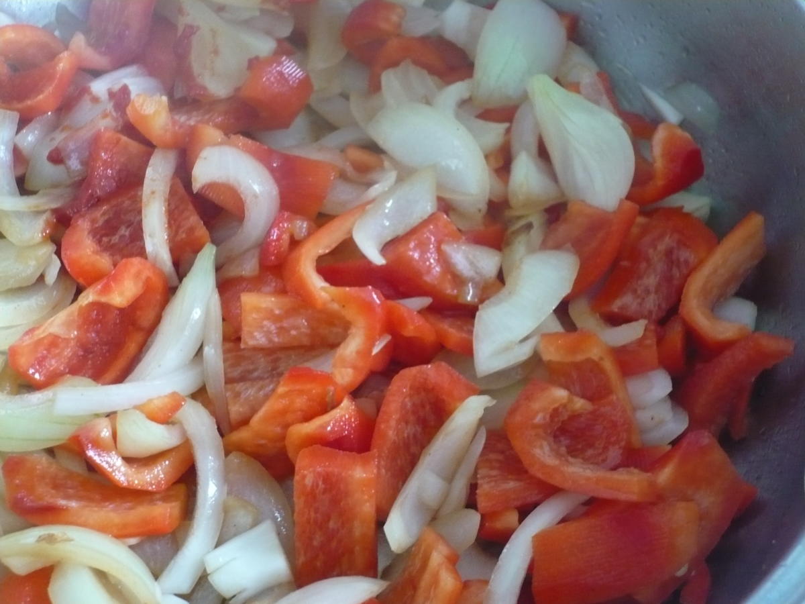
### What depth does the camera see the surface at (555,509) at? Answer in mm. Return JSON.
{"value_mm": 301}

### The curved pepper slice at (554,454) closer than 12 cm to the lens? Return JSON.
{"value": false}

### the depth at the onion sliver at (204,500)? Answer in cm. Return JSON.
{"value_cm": 30.7}

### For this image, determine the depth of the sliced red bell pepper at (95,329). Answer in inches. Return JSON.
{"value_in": 13.1}

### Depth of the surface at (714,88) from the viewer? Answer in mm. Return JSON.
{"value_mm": 355}

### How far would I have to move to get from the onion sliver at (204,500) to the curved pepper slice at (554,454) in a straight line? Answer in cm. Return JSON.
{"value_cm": 9.5}

